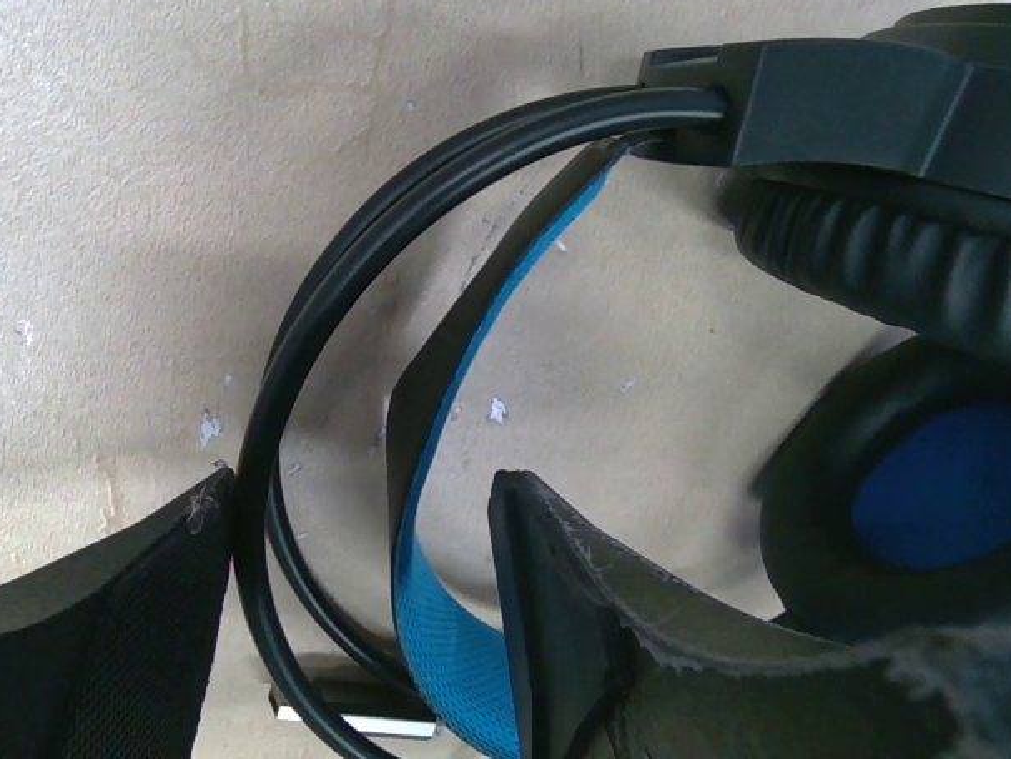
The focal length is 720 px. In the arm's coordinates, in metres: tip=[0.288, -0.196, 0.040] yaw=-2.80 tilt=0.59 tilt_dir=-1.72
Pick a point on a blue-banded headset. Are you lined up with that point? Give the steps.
Blue-banded headset: at (913, 142)
Going straight down, the gripper lands at: (349, 433)
Error right in the picture ~ 0.077 m
Error up in the picture ~ 0.069 m
Picture right, in the arm's axes = (cos(yaw), sin(yaw)) = (cos(-2.80), sin(-2.80)) = (-0.942, -0.335)
Picture up, in the arm's axes = (-sin(yaw), cos(yaw)) = (0.335, -0.942)
Move = error right * picture right + error up * picture up = 0.077 * (-0.942, -0.335) + 0.069 * (0.335, -0.942) = (-0.049, -0.091) m
Goal = tip + move = (0.288, -0.196) + (-0.049, -0.091) = (0.239, -0.287) m
Length of the move = sqrt((-0.049)**2 + (-0.091)**2) = 0.103 m
Lined up (within 0.02 m)? 0.103 >= 0.02, so no
